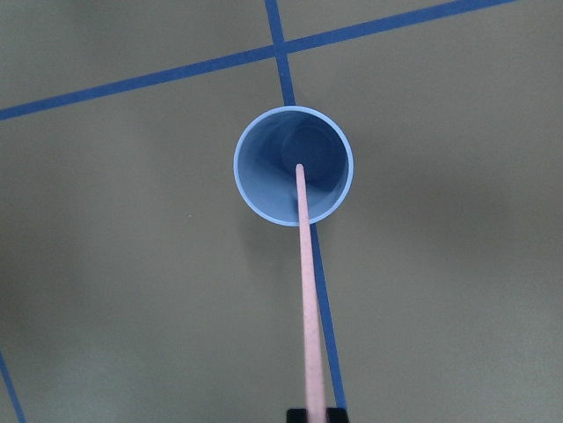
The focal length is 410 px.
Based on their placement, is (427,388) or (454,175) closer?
(454,175)

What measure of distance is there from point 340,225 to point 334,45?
0.157 meters

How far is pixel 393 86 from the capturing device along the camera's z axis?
0.342 metres

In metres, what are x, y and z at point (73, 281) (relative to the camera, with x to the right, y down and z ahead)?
(-0.228, 0.078, 0.443)

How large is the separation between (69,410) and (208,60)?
17.30 inches

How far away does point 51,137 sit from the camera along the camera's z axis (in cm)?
40.7

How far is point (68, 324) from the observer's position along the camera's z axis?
1.505 feet

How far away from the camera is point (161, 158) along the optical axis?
392 millimetres

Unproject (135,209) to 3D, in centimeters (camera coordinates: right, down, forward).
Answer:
(-14.9, -0.1, 41.0)

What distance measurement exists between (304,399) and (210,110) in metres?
0.309

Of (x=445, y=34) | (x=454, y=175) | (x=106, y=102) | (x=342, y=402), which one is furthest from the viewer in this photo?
(x=342, y=402)

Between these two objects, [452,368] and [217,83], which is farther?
[452,368]

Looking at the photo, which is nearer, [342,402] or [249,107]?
[249,107]

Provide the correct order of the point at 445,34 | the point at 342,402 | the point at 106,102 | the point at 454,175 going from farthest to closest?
1. the point at 342,402
2. the point at 106,102
3. the point at 454,175
4. the point at 445,34

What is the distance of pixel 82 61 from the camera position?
0.383 meters

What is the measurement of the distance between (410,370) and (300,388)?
114 millimetres

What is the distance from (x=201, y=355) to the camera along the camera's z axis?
17.20 inches

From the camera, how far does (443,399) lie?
40.0 cm

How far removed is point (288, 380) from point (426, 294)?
0.550 feet

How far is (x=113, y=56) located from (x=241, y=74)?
4.88 inches

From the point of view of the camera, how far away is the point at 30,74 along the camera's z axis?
0.395 meters

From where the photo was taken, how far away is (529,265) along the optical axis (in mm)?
356

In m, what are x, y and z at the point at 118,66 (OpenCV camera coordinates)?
(-0.153, -0.133, 0.378)
